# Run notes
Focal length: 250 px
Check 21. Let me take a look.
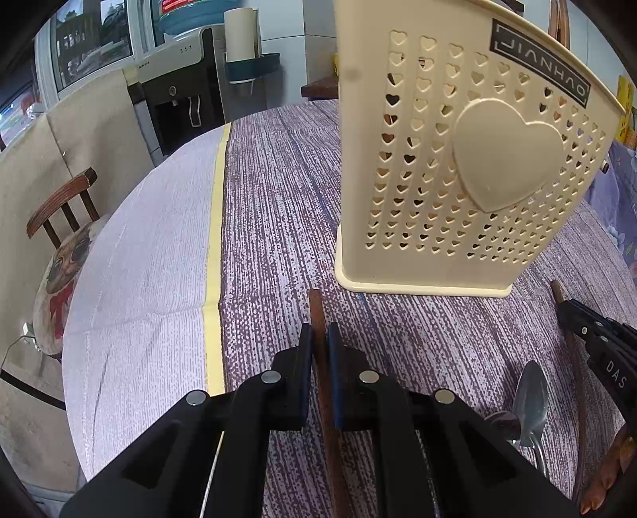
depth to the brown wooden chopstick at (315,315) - 5.2 inches
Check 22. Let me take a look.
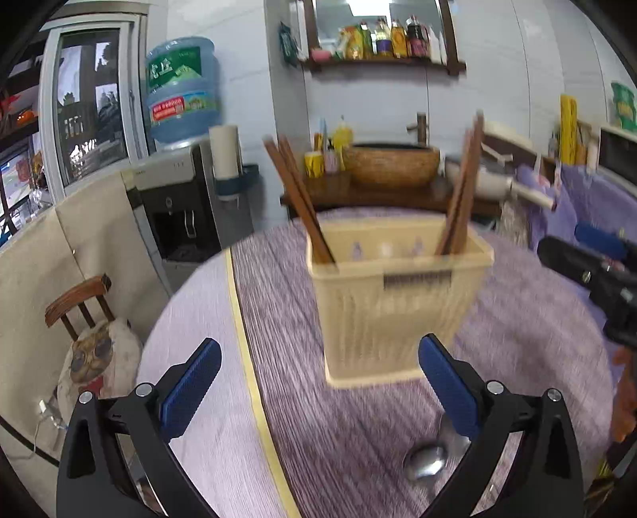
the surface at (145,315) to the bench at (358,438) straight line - 37.0 inches
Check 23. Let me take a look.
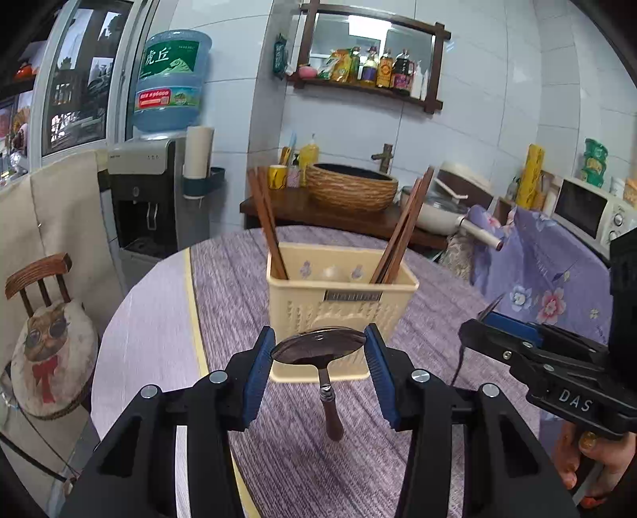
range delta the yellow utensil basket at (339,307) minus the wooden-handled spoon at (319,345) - 4.1 inches
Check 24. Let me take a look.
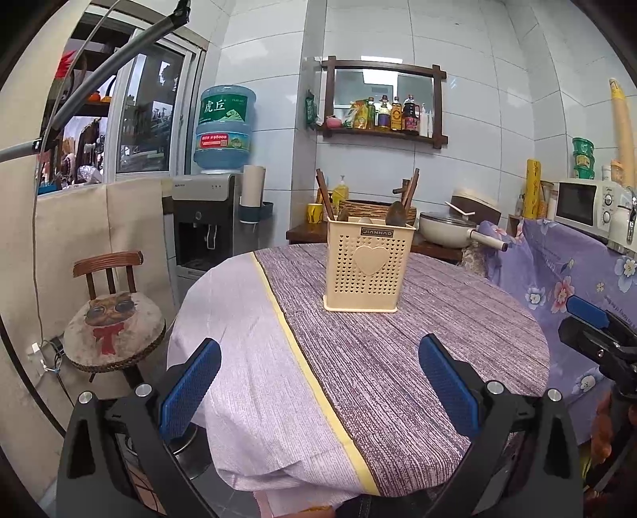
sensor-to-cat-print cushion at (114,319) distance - 17.8 inches
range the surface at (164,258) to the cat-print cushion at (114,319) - 21.7 inches
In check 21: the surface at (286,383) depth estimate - 3.0 inches
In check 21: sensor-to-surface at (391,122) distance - 2.6 inches
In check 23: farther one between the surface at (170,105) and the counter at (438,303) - the surface at (170,105)
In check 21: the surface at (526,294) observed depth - 5.4 inches
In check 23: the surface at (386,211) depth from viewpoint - 38.7 inches
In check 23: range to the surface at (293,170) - 42.2 inches
